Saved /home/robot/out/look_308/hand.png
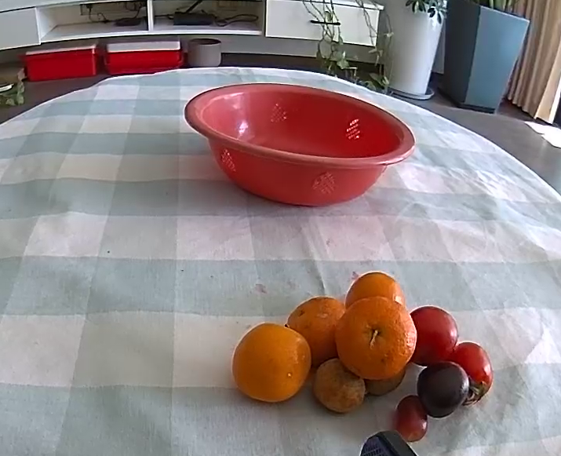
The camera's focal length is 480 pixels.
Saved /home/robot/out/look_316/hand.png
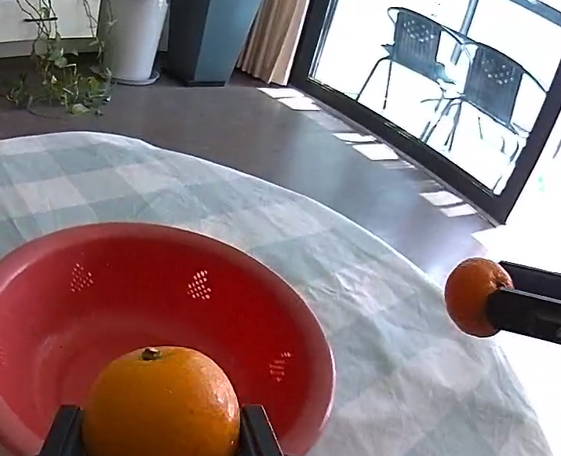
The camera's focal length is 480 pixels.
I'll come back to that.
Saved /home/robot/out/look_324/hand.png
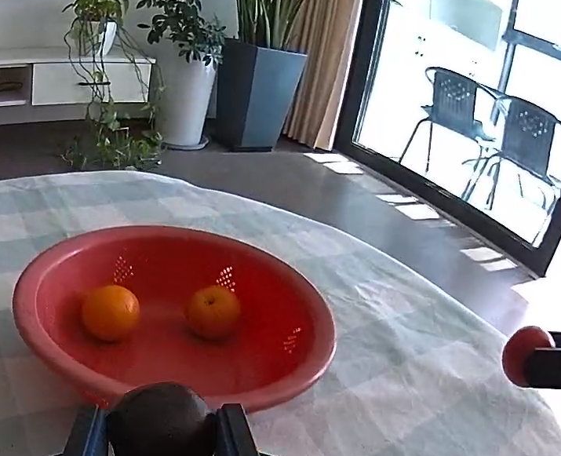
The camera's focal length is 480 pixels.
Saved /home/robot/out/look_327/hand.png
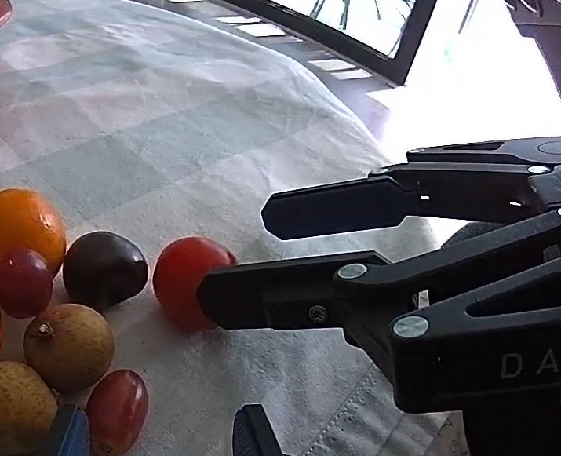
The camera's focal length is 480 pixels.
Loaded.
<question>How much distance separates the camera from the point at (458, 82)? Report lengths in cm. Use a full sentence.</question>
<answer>The point at (458, 82) lies at roughly 264 cm from the camera.</answer>
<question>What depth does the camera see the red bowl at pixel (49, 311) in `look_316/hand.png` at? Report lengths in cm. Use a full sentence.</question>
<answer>Measured from the camera, the red bowl at pixel (49, 311) in `look_316/hand.png` is 29 cm away.</answer>
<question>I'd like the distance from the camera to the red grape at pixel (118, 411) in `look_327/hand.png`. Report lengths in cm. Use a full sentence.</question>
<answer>The camera sees the red grape at pixel (118, 411) in `look_327/hand.png` at a depth of 12 cm.</answer>
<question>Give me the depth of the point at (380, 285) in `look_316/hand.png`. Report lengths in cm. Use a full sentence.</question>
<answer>The point at (380, 285) in `look_316/hand.png` has a depth from the camera of 48 cm.</answer>
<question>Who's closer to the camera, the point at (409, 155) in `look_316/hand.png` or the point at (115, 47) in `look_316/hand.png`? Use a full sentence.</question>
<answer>Between the point at (409, 155) in `look_316/hand.png` and the point at (115, 47) in `look_316/hand.png`, the one more in the foreground is the point at (115, 47) in `look_316/hand.png`.</answer>
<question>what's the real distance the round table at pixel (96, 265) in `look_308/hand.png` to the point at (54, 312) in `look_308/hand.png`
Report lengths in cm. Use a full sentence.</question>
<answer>A string stretched from the round table at pixel (96, 265) in `look_308/hand.png` to the point at (54, 312) in `look_308/hand.png` would measure 5 cm.</answer>
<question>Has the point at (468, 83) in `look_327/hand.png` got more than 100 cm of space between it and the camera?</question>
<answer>yep</answer>
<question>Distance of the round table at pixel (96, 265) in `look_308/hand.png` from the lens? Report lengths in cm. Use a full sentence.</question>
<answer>As far as I can tell, the round table at pixel (96, 265) in `look_308/hand.png` is 32 cm from the camera.</answer>
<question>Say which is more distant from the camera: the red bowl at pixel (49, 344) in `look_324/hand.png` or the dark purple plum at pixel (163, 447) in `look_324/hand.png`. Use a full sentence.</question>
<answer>Given the red bowl at pixel (49, 344) in `look_324/hand.png` and the dark purple plum at pixel (163, 447) in `look_324/hand.png`, the farther one from the lens is the red bowl.</answer>
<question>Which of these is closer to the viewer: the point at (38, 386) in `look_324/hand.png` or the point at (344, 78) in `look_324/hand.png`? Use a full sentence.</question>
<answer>Of the point at (38, 386) in `look_324/hand.png` and the point at (344, 78) in `look_324/hand.png`, the shallower in depth is the point at (38, 386) in `look_324/hand.png`.</answer>
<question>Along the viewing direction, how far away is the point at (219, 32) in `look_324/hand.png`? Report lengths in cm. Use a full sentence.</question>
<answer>In camera coordinates, the point at (219, 32) in `look_324/hand.png` has a depth of 208 cm.</answer>
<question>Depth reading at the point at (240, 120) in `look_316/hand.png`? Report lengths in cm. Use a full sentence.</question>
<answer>In camera coordinates, the point at (240, 120) in `look_316/hand.png` has a depth of 208 cm.</answer>
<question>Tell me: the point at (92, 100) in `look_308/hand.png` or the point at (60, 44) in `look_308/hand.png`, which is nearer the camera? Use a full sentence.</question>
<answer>Looking at the point at (92, 100) in `look_308/hand.png` and the point at (60, 44) in `look_308/hand.png`, what sits nearer the lens is the point at (92, 100) in `look_308/hand.png`.</answer>
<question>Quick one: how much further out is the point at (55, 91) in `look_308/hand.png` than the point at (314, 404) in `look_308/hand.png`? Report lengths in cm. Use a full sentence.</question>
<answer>The camera's distance to the point at (55, 91) in `look_308/hand.png` is greater than its distance to the point at (314, 404) in `look_308/hand.png` by 172 cm.</answer>
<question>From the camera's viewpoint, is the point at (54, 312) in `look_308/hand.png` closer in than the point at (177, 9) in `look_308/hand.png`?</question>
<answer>yep</answer>
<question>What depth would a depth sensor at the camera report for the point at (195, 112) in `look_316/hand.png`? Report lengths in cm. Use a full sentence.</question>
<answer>The z-distance from the camera to the point at (195, 112) in `look_316/hand.png` is 200 cm.</answer>
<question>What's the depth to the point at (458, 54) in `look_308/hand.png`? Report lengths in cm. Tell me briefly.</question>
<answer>The point at (458, 54) in `look_308/hand.png` sits 226 cm from the camera.</answer>
